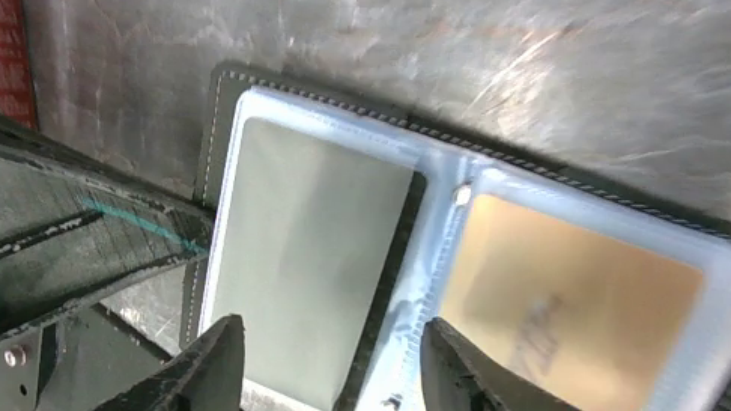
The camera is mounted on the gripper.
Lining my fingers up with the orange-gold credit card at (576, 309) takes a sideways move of 6.0cm to the right.
